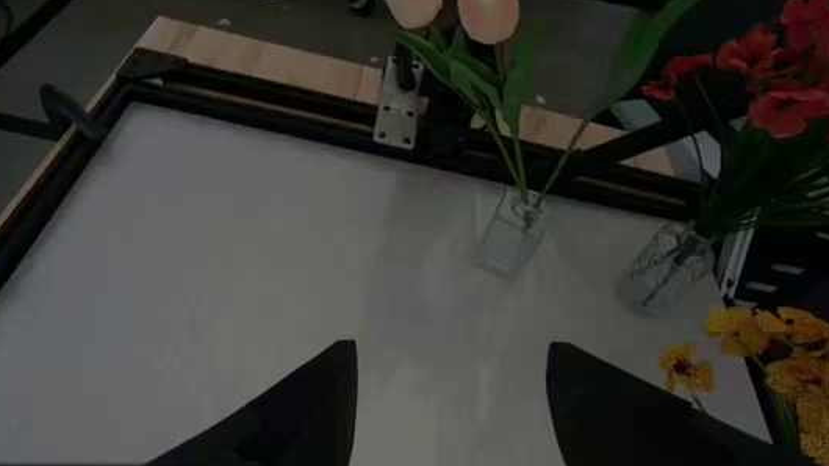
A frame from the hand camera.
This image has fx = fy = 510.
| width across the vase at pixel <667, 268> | 63 mm. |
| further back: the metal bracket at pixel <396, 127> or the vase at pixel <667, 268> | The metal bracket. |
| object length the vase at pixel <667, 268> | 110 mm. |
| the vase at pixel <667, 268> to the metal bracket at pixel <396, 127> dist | 347 mm. |
